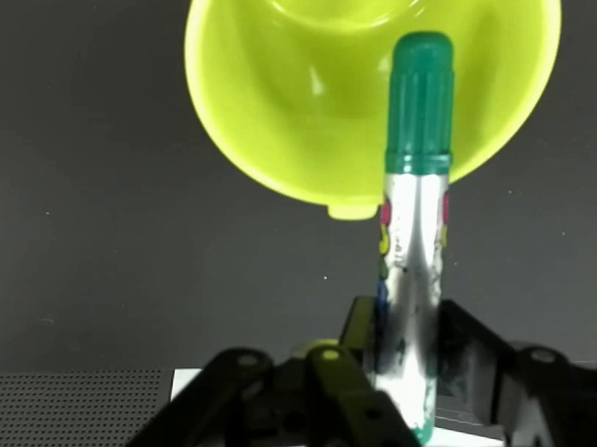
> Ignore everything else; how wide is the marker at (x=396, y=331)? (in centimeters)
1.7 centimeters
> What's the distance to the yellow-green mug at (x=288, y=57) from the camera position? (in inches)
7.6 inches
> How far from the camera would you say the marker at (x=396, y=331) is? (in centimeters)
14.9 centimeters
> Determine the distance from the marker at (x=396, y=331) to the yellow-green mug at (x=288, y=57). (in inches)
4.2 inches
